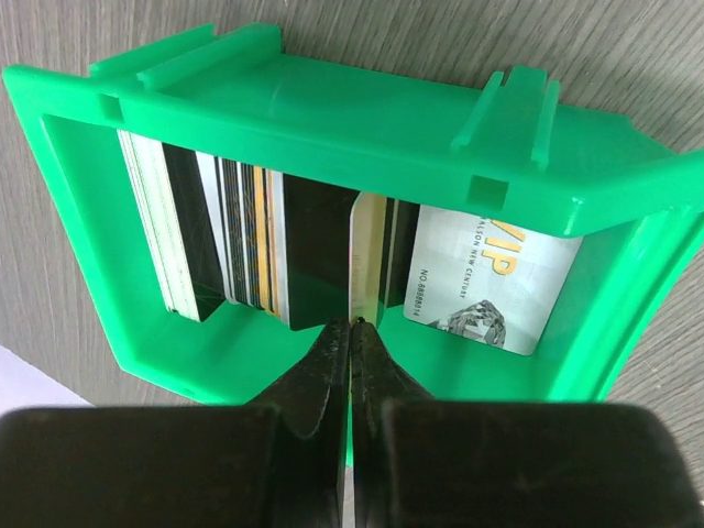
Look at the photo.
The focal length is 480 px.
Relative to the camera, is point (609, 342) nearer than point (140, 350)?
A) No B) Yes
B) Yes

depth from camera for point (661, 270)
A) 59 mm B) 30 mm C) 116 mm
C) 116 mm

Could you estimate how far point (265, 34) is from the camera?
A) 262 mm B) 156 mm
B) 156 mm

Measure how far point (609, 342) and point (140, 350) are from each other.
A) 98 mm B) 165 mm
B) 165 mm

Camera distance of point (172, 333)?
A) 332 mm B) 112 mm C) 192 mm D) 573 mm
C) 192 mm

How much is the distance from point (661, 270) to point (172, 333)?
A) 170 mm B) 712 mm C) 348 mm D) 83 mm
A) 170 mm

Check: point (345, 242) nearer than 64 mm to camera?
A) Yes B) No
B) No

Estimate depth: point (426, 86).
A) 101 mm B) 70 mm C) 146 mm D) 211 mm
C) 146 mm

